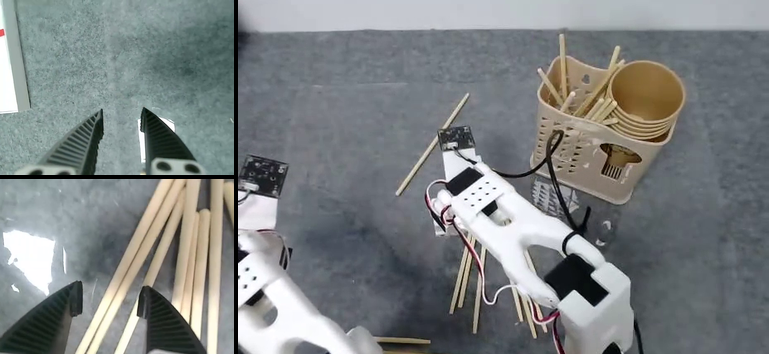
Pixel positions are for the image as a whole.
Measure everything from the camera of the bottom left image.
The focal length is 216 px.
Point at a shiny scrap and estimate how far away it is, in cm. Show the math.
Location: (30, 256)
Opposite edges: (8, 261), (51, 264)
Apparent size = sqrt((51 - 8)**2 + (264 - 261)**2) = 43 px
Real size ~ 2.5 cm
Distance from the camera = focal length * real size / apparent size = 216 * 2.5 / 43 = 12.6 cm
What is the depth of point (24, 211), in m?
0.112
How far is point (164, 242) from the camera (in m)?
0.113
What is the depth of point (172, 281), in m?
0.120
